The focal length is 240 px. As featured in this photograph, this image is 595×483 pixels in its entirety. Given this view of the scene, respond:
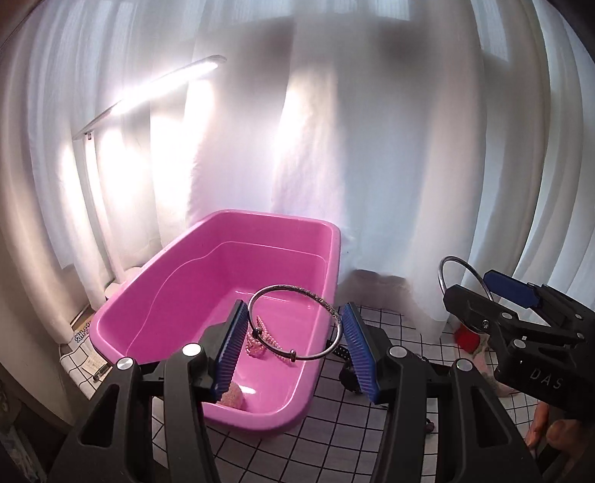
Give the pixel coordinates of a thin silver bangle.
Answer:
[295,323]

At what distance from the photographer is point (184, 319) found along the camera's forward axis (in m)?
0.359

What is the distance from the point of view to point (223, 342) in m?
0.080

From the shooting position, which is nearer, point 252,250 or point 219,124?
point 219,124

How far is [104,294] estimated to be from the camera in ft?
1.383

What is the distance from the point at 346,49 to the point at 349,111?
103 millimetres

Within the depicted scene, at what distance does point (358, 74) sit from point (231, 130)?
0.244 metres

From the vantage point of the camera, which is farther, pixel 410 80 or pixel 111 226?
pixel 111 226

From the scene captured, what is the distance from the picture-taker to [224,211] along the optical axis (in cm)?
44.7

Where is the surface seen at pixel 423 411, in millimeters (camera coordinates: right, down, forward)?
(34, 46, 44)

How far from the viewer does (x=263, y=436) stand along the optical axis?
0.124 metres

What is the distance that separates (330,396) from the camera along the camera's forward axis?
0.312 m

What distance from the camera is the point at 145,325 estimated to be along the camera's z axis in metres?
0.264

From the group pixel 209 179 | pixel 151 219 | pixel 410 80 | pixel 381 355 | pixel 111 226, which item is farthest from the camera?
pixel 151 219

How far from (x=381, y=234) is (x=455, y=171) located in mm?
195

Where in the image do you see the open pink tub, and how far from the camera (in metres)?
(173,293), 0.332 metres

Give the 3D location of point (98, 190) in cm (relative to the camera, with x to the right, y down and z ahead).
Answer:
(-43.6, -11.7, 36.6)

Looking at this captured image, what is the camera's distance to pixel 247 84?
13.73 inches

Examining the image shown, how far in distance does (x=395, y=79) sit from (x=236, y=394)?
0.544m
